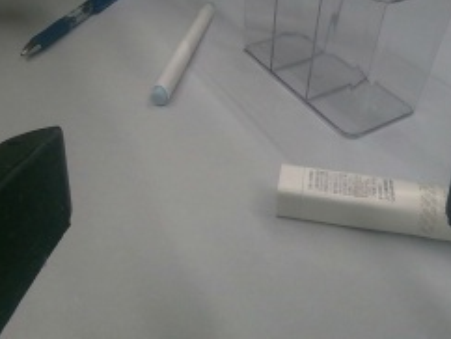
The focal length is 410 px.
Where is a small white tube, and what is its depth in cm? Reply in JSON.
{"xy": [328, 196], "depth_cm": 18.4}
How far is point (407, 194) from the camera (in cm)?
18.0
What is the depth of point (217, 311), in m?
0.164
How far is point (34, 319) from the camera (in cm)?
16.2
